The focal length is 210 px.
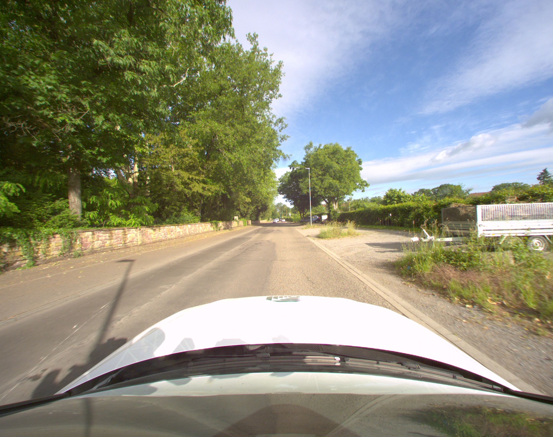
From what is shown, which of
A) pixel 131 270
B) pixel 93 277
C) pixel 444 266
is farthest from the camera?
pixel 131 270

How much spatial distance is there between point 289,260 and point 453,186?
16.7 m

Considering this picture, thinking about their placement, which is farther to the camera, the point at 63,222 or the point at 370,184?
the point at 370,184

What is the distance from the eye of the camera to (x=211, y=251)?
9965 millimetres

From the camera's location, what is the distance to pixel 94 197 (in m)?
11.1

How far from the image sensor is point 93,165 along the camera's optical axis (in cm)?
1189

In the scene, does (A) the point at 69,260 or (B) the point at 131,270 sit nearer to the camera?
(B) the point at 131,270

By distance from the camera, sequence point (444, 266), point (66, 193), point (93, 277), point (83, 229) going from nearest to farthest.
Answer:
point (444, 266), point (93, 277), point (83, 229), point (66, 193)

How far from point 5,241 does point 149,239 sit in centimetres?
737

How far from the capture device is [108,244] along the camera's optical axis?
1067 cm

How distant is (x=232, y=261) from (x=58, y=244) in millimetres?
7215

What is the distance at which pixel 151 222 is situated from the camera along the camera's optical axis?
16.1 metres

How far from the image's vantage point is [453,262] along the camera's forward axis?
4498 mm

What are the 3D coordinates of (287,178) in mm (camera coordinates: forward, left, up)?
(55399, -1845, 10232)

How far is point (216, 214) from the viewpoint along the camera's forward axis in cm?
3481

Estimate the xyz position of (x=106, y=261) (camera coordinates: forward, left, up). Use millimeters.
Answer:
(7898, 6619, -1678)

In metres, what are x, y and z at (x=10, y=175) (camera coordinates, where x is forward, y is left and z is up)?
(8.03, 10.47, 1.61)

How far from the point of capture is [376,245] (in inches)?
366

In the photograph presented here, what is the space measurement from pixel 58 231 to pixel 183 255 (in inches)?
191

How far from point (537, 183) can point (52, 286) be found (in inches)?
628

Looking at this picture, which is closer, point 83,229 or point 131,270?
point 131,270

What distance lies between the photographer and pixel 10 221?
8.11m

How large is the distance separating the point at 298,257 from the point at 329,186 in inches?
980
